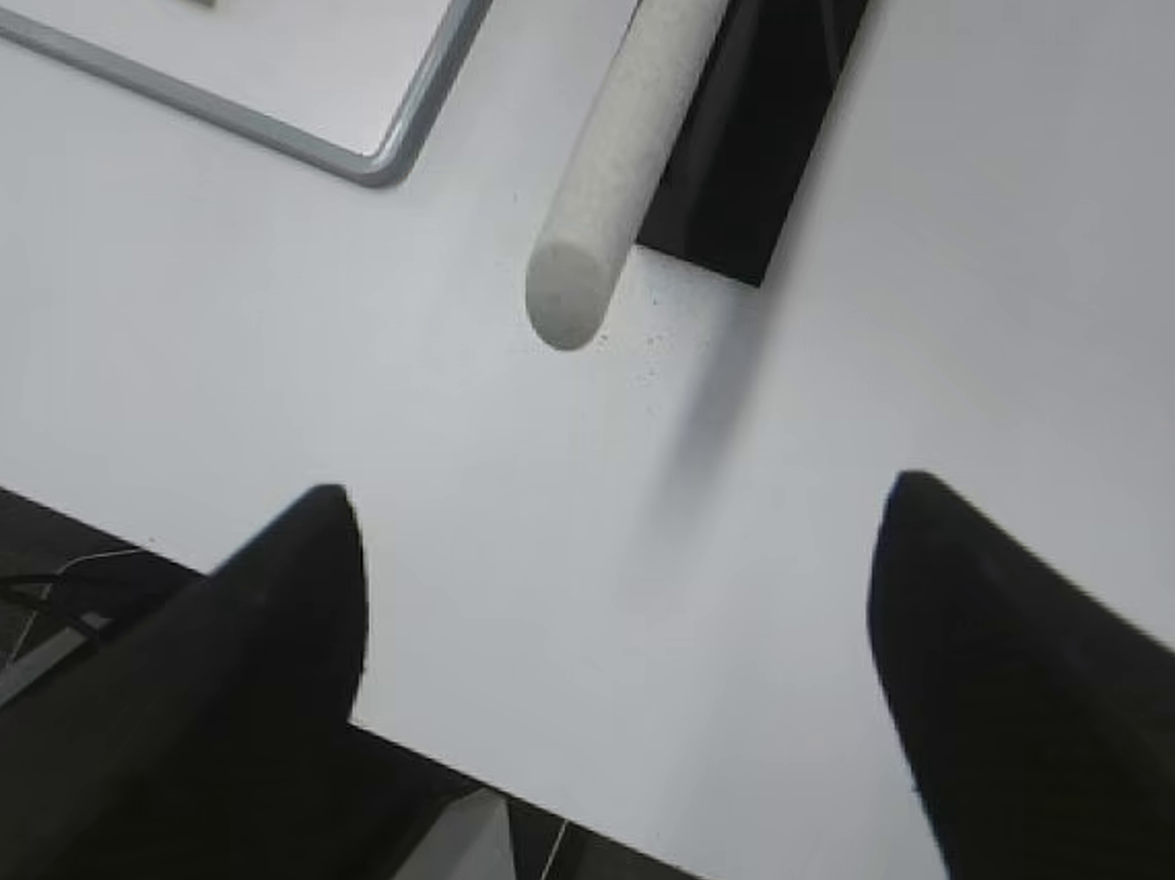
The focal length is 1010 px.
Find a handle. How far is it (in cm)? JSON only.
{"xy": [629, 134], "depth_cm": 21.2}
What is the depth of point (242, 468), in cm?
35.2
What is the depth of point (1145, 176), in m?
0.363
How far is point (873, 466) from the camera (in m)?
0.348
